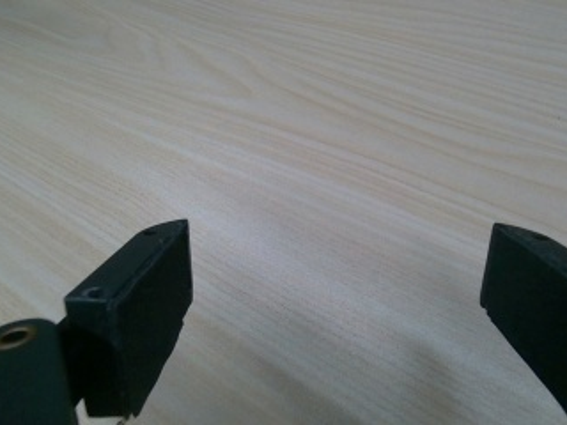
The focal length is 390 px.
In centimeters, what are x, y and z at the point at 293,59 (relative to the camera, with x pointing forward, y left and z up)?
(21.3, -0.6, 8.5)

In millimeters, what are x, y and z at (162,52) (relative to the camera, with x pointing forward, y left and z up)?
(224, 70, 92)

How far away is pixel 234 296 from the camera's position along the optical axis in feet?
0.437

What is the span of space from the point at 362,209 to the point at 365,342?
2.05 inches

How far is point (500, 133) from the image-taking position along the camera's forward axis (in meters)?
0.171

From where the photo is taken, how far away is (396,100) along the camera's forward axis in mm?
189

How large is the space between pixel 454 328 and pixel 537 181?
0.078 metres

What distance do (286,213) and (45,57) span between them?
181 millimetres

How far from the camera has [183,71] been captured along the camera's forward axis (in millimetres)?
211

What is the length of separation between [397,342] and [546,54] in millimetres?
189

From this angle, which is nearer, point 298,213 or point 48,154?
point 298,213

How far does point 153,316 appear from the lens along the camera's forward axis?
7.5cm

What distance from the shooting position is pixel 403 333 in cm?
12.2

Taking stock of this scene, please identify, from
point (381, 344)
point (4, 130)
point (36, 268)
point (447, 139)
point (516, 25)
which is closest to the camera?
point (381, 344)

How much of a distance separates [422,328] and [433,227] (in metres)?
0.040

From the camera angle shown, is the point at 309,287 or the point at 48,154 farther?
the point at 48,154

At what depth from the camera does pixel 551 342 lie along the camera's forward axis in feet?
0.231

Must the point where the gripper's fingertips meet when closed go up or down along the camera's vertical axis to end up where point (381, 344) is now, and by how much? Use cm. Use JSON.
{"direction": "down", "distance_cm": 3.5}

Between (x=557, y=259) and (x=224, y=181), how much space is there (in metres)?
0.122

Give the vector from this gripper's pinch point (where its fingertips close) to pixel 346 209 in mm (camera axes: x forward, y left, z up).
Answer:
(39, -12, 7)

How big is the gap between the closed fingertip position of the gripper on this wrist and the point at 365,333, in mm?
37

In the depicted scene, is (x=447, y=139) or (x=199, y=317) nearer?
(x=199, y=317)

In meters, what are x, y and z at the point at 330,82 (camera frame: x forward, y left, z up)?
(0.199, -0.025, 0.068)

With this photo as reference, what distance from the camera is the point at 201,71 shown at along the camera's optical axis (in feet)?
0.691

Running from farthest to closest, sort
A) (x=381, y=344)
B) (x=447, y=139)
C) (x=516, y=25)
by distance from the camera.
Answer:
(x=516, y=25) > (x=447, y=139) > (x=381, y=344)

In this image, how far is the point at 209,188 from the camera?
0.531 feet

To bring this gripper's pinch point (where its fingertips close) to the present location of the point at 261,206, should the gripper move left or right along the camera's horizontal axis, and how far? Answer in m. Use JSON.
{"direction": "left", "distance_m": 0.022}
